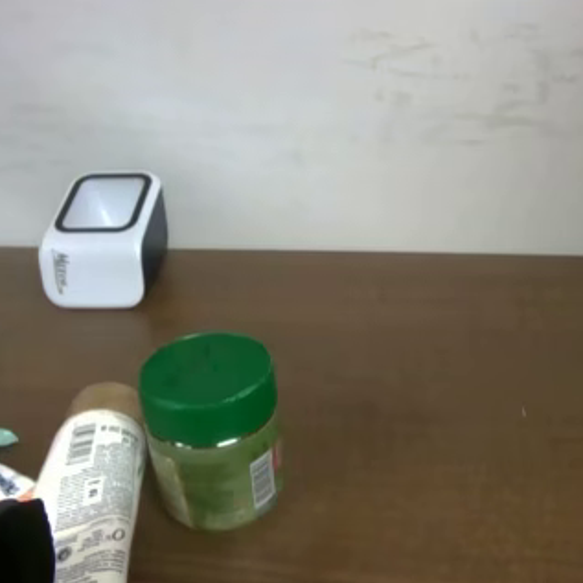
[request] Toward the tube: must the jar shift left or right in the frame?
(A) right
(B) left
[reply] B
[request] To end up at the tube, should the barcode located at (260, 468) be nudged left or right?
(A) left
(B) right
[reply] A
[request] Which way, up or down in the image, would the jar have to slide to end up at the barcode?
(A) down
(B) up
[reply] A
[request] I need the image direction: is the tube up or down from the jar in this shot?
(A) down
(B) up
[reply] A
